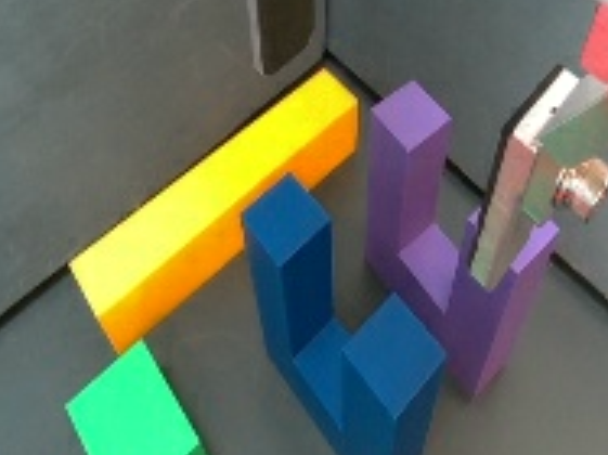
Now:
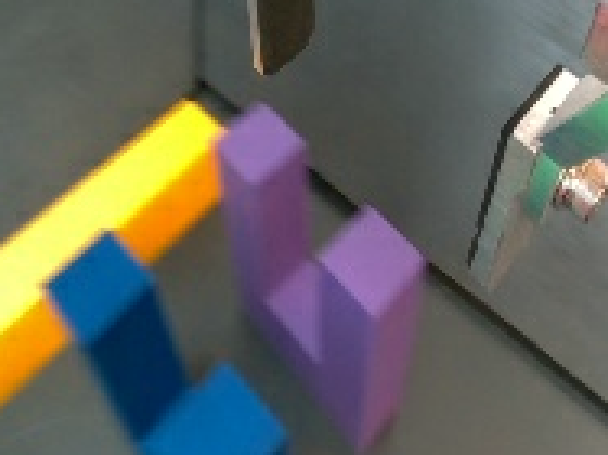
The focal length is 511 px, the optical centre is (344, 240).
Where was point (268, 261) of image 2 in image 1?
[407, 219]
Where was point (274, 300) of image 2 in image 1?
[403, 253]
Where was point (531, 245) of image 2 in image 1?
out of view
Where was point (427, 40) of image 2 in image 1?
[553, 34]
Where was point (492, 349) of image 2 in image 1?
[596, 325]
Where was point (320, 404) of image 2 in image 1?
hidden
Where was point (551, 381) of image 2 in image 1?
out of view
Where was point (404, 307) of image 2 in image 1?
[540, 270]
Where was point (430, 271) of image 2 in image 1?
hidden
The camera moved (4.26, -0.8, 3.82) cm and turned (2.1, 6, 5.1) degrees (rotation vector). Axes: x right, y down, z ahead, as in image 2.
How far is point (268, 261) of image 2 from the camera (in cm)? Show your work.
Match in image 1: (407, 219)
Lens distortion: small
Corrected for the turn = (407, 219) rotated by (-2.1, -6, -5.1) degrees = (352, 235)
Shift in x = 352 - 268 = 84 px
Pixels from centre = 352 - 344 = 8 px
Depth = (focal length × move right - pixels from centre × move ahead) / shift = (511 × 4.26 - 8 × 3.82) / 84 = (2176.86 - 30.56) / 84 = 2146.3 / 84 = 25.6 cm
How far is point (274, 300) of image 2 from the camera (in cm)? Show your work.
Match in image 1: (403, 253)
Lens distortion: small, but non-square pixels can throw off triangulation
Depth ≈ 26.5 cm
